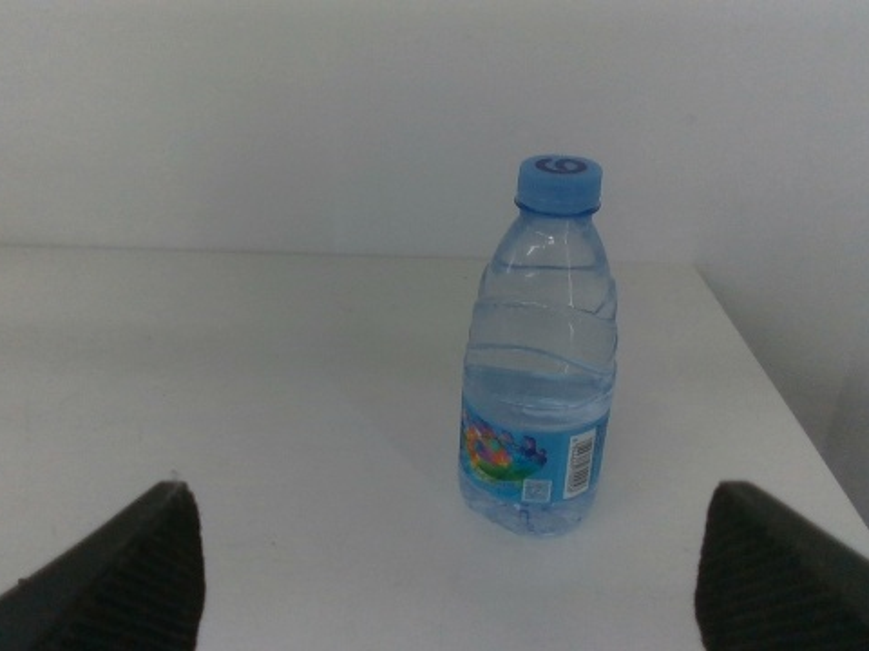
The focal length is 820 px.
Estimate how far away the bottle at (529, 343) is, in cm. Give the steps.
Physical span ≈ 6.0 cm
Opposite edges: (469, 340), (613, 349)
Apparent span = sqrt((613 - 469)^2 + (349 - 340)^2) = 144 px
Depth = focal length * physical span / apparent span = 820 * 6.0 / 144 = 34.2 cm
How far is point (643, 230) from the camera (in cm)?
63.9
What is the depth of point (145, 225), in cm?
64.6
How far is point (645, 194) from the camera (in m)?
0.623
